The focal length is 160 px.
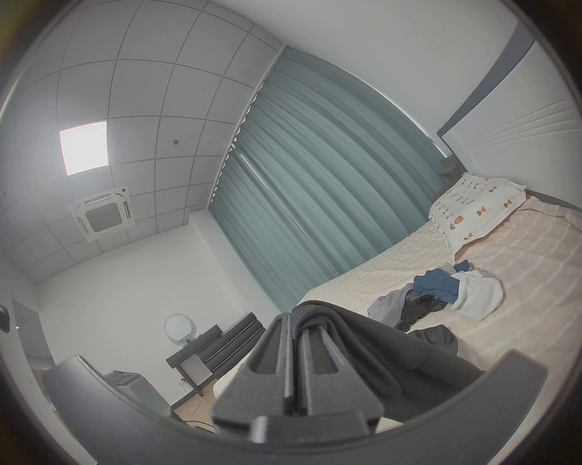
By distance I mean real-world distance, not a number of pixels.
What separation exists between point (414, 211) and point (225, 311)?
3.324 m

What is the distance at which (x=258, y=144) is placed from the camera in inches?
78.75

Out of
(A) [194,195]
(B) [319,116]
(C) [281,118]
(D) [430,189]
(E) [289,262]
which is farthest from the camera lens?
(A) [194,195]

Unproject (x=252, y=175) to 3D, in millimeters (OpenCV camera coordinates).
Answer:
(-558, -860, 2237)

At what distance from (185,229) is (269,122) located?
2854 millimetres

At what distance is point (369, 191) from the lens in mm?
1434

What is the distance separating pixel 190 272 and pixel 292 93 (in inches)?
134.76

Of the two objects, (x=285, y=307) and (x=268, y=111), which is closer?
(x=268, y=111)

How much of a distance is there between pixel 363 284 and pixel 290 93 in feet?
7.052

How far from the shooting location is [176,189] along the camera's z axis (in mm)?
2275

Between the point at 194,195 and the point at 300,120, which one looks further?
the point at 194,195

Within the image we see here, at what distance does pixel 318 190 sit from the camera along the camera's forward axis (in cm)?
174.5

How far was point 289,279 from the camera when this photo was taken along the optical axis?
2.479m

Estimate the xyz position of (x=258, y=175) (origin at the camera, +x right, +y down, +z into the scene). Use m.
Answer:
(-0.455, -0.829, 2.166)

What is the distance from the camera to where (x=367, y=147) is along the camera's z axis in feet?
4.293

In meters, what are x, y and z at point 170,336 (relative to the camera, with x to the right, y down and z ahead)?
(-2.033, 1.753, 1.946)

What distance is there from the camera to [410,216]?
4.180 ft

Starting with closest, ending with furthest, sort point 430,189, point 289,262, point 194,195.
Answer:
point 430,189 < point 289,262 < point 194,195

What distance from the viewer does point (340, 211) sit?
65.92 inches

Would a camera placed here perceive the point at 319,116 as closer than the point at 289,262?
Yes

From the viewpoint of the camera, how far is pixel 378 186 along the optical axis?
1369mm

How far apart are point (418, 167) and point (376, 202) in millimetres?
521

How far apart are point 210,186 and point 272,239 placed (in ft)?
5.625
